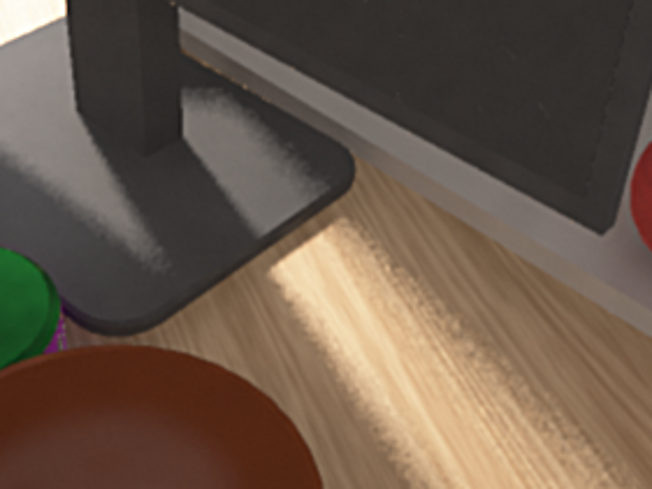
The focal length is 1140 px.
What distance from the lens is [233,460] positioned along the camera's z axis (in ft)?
1.362

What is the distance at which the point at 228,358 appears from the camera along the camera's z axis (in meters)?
0.482

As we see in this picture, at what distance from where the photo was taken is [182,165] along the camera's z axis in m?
0.558

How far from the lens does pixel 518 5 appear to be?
1.139 ft
